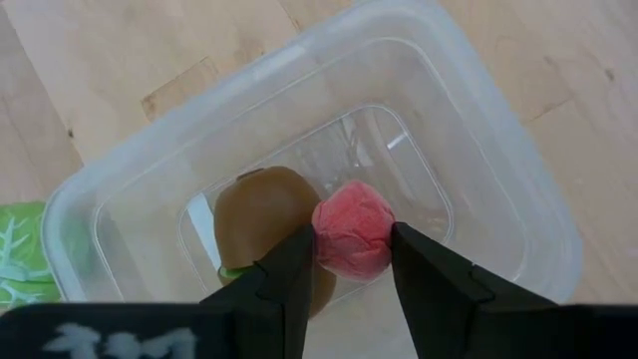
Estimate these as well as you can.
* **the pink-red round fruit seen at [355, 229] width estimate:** 24 millimetres
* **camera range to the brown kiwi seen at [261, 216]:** 117 millimetres
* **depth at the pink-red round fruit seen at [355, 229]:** 97 millimetres
